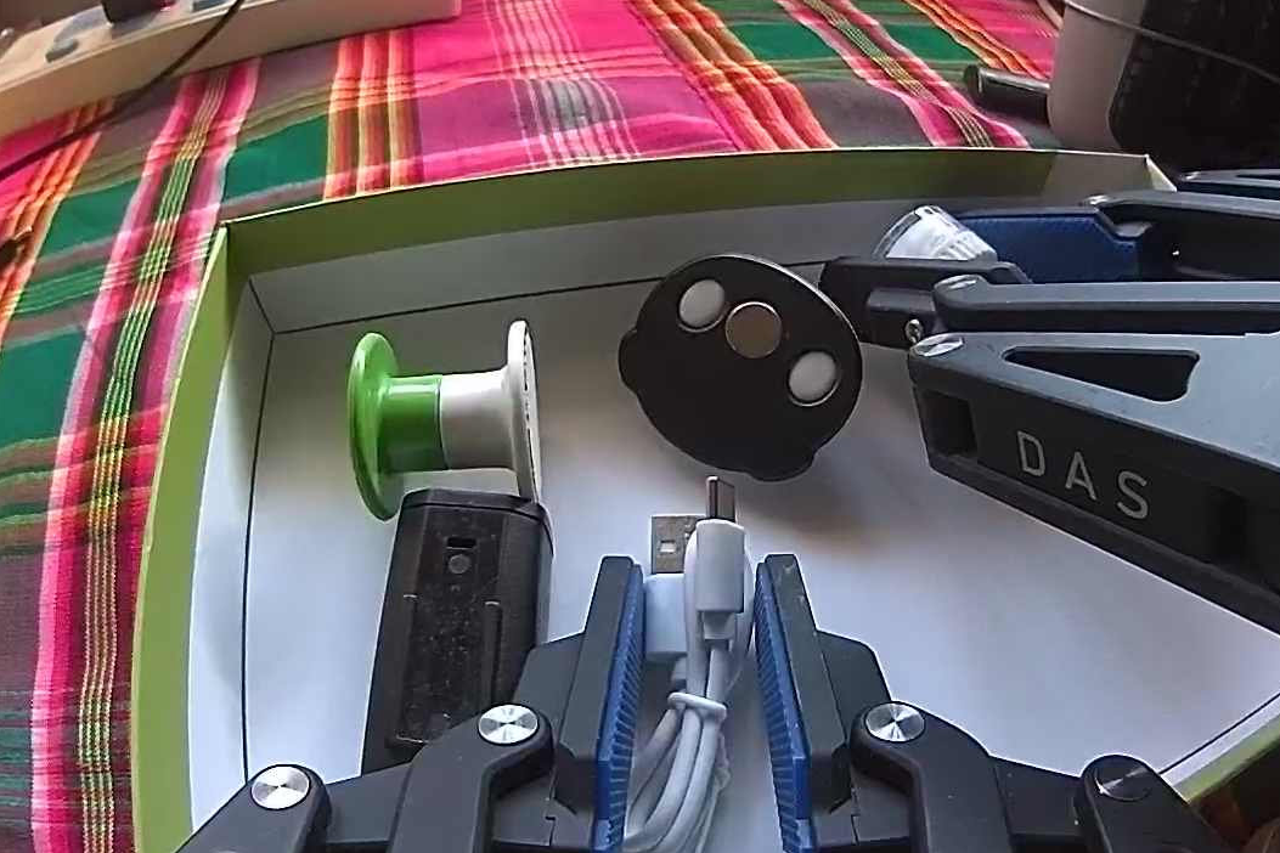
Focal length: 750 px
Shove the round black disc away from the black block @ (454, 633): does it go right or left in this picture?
right
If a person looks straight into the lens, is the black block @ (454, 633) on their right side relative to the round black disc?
yes
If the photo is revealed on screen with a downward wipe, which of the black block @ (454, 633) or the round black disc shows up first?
the round black disc
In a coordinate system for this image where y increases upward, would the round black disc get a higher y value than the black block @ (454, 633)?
yes
